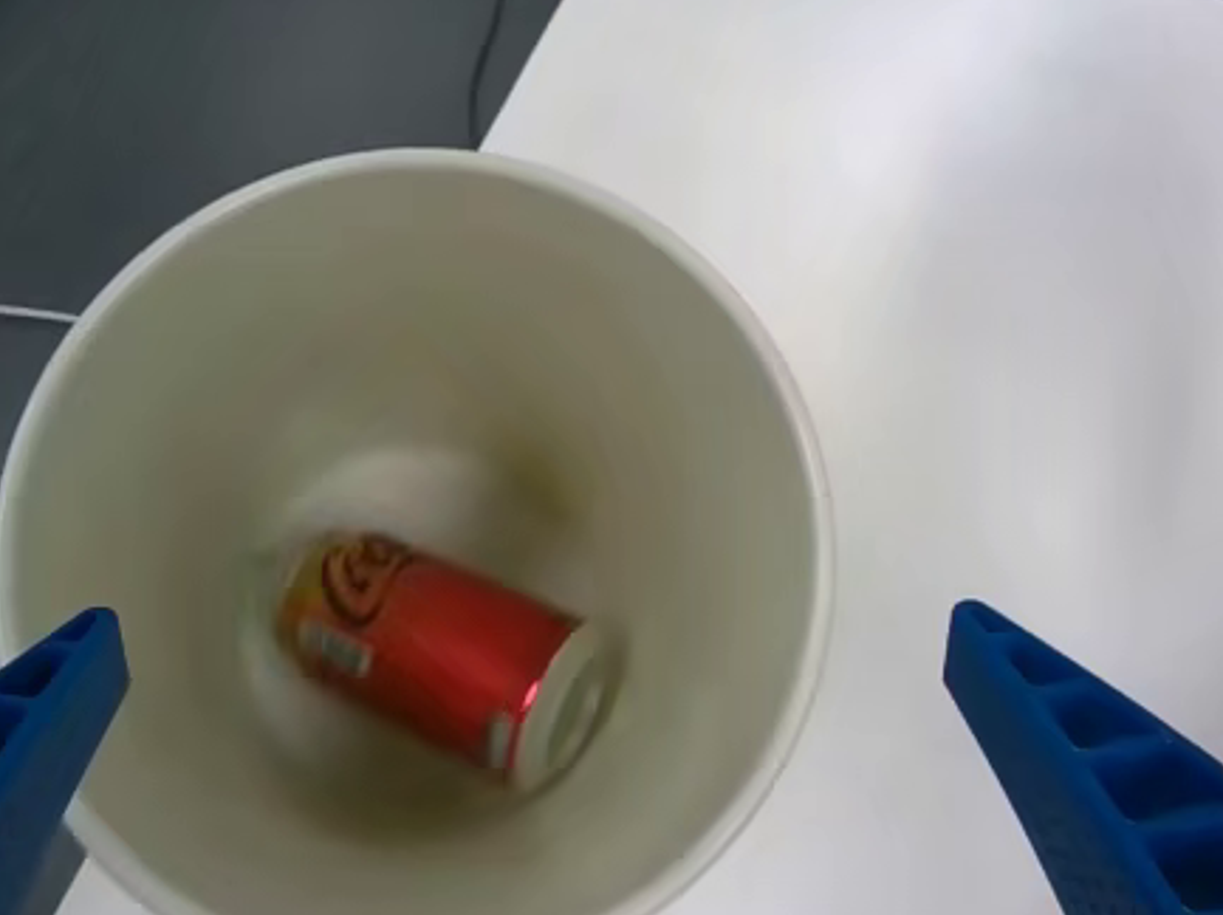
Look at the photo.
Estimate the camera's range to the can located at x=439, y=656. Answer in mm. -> 367mm
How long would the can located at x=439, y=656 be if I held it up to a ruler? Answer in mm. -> 121mm
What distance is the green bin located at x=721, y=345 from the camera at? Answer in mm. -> 318mm
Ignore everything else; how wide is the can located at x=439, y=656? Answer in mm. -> 57mm
